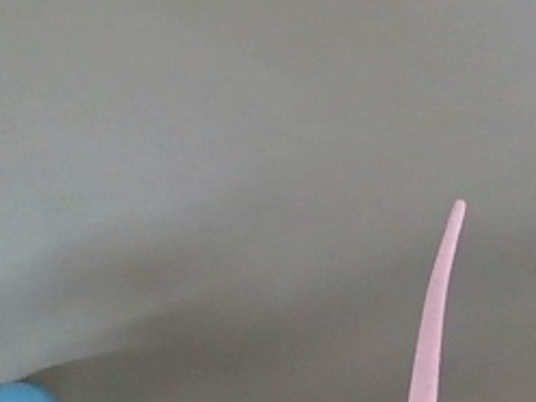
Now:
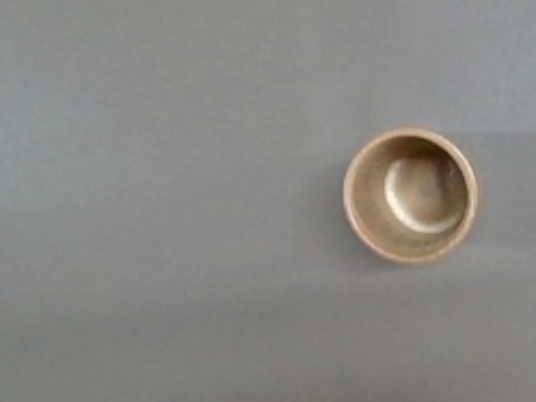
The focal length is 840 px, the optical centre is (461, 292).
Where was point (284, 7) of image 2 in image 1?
out of view
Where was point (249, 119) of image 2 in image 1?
out of view
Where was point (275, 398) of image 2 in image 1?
out of view
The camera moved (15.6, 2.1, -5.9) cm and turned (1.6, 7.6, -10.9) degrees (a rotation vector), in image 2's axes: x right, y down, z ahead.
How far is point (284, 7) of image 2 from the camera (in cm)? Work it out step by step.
In image 1: out of view, so can't triangulate
Depth by eye ≈ 60.8 cm
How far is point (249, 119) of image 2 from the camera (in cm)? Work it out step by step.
In image 1: out of view, so can't triangulate
Depth by eye ≈ 62.5 cm
